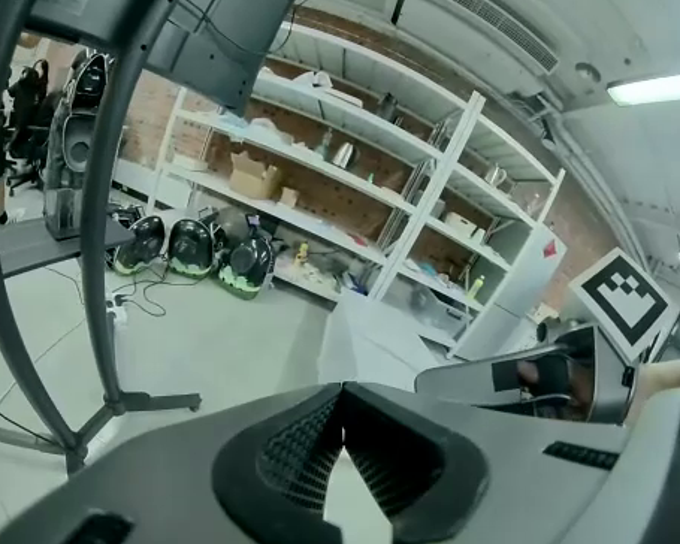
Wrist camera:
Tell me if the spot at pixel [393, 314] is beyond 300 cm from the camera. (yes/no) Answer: no
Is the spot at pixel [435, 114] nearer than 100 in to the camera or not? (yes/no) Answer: yes
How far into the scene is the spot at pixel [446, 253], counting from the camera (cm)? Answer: Maybe 233.6 cm.
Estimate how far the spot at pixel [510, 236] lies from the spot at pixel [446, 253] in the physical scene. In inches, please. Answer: Close to 26.7 in.
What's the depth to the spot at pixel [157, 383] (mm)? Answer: Close to 701 mm.
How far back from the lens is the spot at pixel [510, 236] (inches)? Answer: Estimated at 73.2 in.
